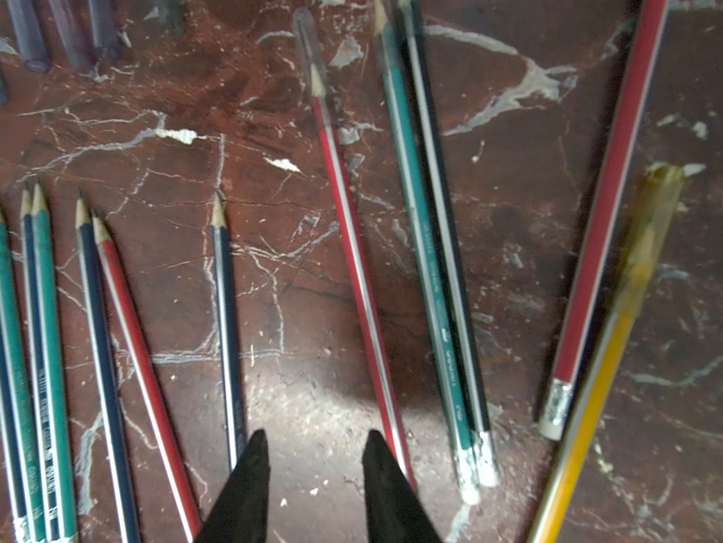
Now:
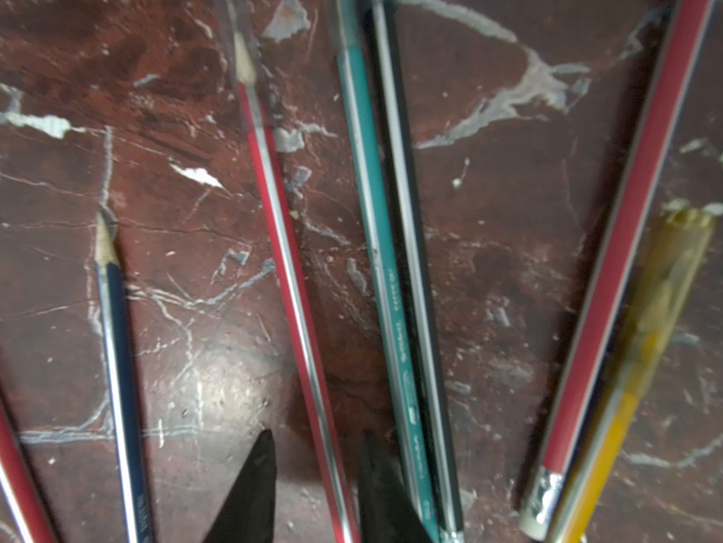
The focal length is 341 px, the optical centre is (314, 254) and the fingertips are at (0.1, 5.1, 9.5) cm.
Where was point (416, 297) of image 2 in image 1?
[445, 245]
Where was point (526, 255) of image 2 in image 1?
[533, 212]
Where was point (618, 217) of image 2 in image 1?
[604, 177]
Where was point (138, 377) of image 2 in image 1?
[237, 313]
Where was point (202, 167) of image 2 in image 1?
[286, 158]
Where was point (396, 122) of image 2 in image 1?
[426, 117]
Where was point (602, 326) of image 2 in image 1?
[596, 262]
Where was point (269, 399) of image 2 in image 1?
[333, 328]
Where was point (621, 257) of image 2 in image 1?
[608, 208]
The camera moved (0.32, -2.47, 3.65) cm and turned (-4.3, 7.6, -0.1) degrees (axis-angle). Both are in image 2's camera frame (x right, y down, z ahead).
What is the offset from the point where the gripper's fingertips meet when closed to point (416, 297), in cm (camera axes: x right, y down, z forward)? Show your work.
In image 1: (445, 245)
Lens distortion: small
Corrected for the turn = (445, 245) rotated by (4.3, -7.6, 0.1) degrees = (396, 220)
Disparity in y = 220 - 297 = -77 px
Pixels from centre = 220 - 254 = -34 px
Depth = (focal length * move down - pixels from centre * move ahead) / disparity = (341 * (-2.47) - (-34) * 3.65) / (-77) = (-842.27 - (-124.1)) / (-77) = -718.17 / (-77) = 9.3 cm
Right of the camera = (x - centre x) * depth / focal length = (416 - 314) * 9.3 / 341 = 2.8 cm
Down from the camera = (y - centre y) * depth / focal length = (297 - 254) * 9.3 / 341 = 1.2 cm
Offset = (right, down, depth) - fingertips = (2.8, 1.2, 9.3) - (0.1, 5.1, 9.5) = (2.7, -3.9, -0.2) cm
Would closing now pinch that exact spot? no
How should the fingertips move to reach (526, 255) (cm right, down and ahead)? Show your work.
In image 1: (533, 212)
Lens distortion: small
Corrected for the turn = (533, 212) rotated by (4.3, -7.6, 0.1) degrees = (476, 190)
Disparity in y = 190 - 255 = -65 px
Pixels from centre = 190 - 254 = -64 px
Depth = (focal length * move down - pixels from centre * move ahead) / disparity = (341 * (-2.47) - (-64) * 3.65) / (-65) = (-842.27 - (-233.6)) / (-65) = -608.67 / (-65) = 9.4 cm
Right of the camera = (x - centre x) * depth / focal length = (526 - 314) * 9.4 / 341 = 5.8 cm
Down from the camera = (y - centre y) * depth / focal length = (255 - 254) * 9.4 / 341 = 0.0 cm
Offset = (right, down, depth) - fingertips = (5.8, 0.0, 9.4) - (0.1, 5.1, 9.5) = (5.7, -5.1, -0.1) cm
Would closing now pinch that exact spot? no
